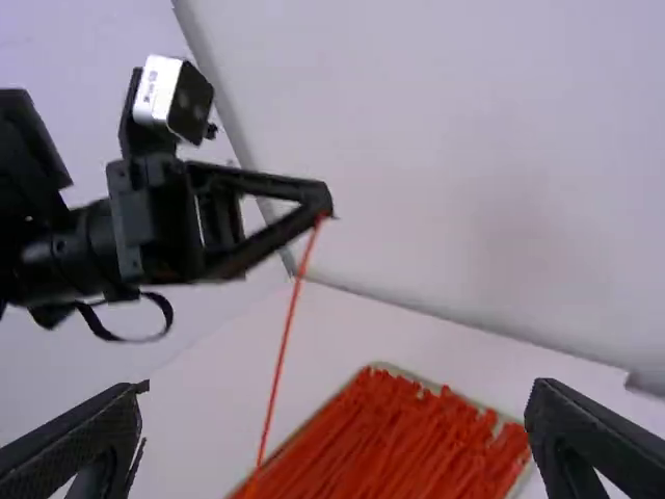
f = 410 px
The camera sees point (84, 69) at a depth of 27.1 inches.
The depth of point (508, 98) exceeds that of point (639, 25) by 4.2 inches.
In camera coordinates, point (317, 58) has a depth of 24.5 inches.
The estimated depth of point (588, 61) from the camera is 14.9 inches.
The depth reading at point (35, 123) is 8.9 inches.
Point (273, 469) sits 19.8 inches from the camera.
